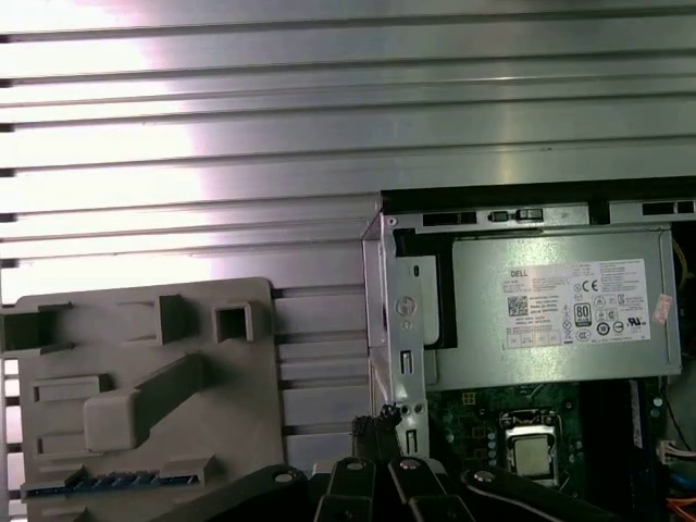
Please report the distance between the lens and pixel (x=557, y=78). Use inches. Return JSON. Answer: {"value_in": 15.3}
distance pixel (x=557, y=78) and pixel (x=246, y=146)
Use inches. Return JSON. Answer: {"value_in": 11.3}
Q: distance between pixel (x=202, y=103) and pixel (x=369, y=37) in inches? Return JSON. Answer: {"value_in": 6.3}
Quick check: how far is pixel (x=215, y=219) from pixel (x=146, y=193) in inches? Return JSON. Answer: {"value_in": 2.6}
